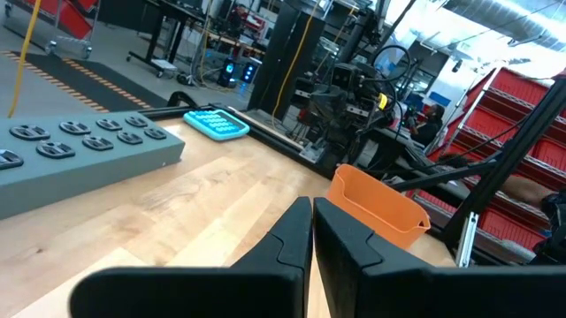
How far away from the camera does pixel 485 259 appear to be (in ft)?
2.323

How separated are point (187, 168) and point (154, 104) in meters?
3.158

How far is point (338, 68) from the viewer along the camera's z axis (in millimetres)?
582

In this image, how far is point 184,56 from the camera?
5081 mm

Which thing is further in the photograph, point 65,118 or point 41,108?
point 41,108

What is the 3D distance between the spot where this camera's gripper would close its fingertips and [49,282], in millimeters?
248

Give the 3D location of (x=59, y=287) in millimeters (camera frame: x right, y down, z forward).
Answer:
(-183, 102, 230)

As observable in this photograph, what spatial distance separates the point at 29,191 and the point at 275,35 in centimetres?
471.6

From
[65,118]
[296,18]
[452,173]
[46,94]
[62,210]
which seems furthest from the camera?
[296,18]

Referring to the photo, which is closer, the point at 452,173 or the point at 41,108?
the point at 452,173

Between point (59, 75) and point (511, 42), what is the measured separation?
5.964 metres

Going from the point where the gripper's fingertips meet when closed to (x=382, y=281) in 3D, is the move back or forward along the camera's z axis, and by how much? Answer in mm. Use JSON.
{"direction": "back", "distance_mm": 59}

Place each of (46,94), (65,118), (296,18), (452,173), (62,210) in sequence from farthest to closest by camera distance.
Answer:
(296,18), (46,94), (452,173), (65,118), (62,210)

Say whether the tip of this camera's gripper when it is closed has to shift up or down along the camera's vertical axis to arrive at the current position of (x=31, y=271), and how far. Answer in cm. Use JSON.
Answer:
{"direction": "down", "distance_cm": 7.1}

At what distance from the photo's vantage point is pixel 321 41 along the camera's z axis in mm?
4423

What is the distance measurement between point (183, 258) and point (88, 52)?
4354mm

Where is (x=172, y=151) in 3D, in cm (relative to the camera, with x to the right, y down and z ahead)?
(-18.1, -1.7, 45.6)

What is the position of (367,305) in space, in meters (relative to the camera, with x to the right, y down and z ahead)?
(0.016, 0.028, 0.056)

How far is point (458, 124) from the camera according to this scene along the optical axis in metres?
2.382

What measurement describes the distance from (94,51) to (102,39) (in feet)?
3.226

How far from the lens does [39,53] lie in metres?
3.128

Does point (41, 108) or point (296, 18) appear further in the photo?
point (296, 18)

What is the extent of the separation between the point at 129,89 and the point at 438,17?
4.697 m

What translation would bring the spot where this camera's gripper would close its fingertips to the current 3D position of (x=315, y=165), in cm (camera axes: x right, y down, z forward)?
(7.0, -0.9, 65.7)

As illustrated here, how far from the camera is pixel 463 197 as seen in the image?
1.074m

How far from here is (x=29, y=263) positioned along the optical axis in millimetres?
236

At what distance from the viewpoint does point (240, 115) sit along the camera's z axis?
0.869m
